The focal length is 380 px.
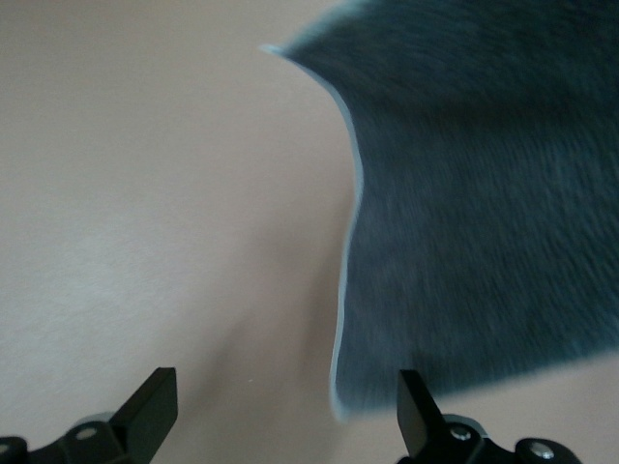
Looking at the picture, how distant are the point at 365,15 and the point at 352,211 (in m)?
0.203

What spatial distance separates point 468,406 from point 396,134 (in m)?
0.299

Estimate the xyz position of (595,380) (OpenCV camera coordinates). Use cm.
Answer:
(33.8, 17.3, 44.5)

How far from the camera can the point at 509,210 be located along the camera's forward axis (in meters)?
0.183

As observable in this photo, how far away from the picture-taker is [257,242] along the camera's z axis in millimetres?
325

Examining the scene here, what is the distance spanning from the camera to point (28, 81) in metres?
0.281

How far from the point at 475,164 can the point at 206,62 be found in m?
0.257

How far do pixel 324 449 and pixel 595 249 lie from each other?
10.35 inches

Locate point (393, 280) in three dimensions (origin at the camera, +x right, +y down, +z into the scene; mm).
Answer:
(51, 28, 235)

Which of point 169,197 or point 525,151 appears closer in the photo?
point 525,151

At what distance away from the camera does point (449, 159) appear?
20.4 centimetres

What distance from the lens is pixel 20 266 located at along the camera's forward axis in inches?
10.30

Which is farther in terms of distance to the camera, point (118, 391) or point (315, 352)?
point (315, 352)

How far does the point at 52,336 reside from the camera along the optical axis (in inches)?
10.30

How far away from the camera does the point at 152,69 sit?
1.034ft

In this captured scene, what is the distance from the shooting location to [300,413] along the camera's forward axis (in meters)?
0.315

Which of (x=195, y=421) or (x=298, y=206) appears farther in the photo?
(x=298, y=206)

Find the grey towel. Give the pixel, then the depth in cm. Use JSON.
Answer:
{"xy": [484, 192], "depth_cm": 19.2}
